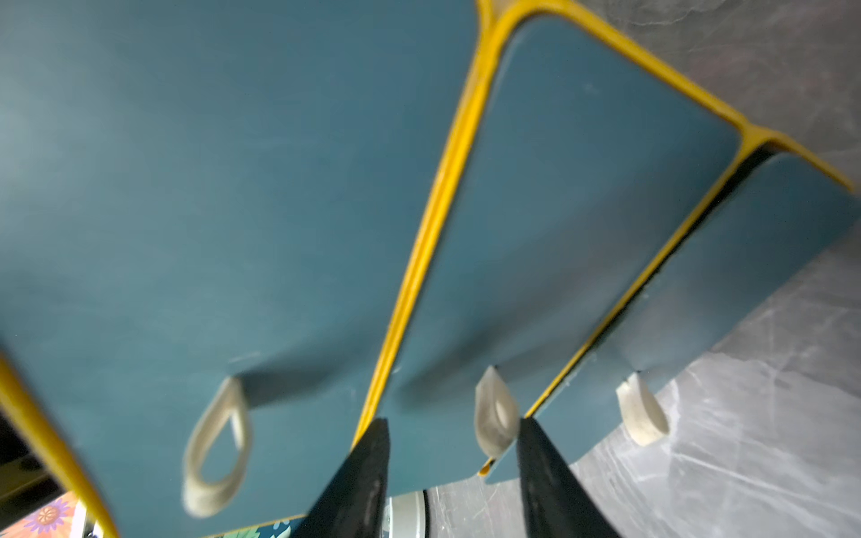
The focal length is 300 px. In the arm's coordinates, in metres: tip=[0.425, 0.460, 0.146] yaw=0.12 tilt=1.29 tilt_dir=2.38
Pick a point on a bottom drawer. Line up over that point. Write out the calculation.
Bottom drawer: pixel (643, 410)
Spot straight below the gripper: (690, 420)
Gap right in the picture: about 0.012 m (measured parallel to the ground, though from here the point appears left of the landing spot)
Gap up in the picture: about 0.006 m
Picture right, in the arm's axes = (cos(yaw), sin(yaw)) = (cos(0.12), sin(0.12)) = (0.993, 0.120)
Picture up, in the arm's axes = (-sin(yaw), cos(yaw)) = (-0.120, 0.993)
Move = gap right * picture right + gap up * picture up = 0.012 * (0.993, 0.120) + 0.006 * (-0.120, 0.993) = (0.011, 0.007) m
Target = tip + move = (0.425, 0.460) + (0.011, 0.007) = (0.436, 0.467) m
Length of the move = sqrt(0.011^2 + 0.007^2) = 0.013 m
Already lined up (within 0.02 m)? 0.013 < 0.02, so yes
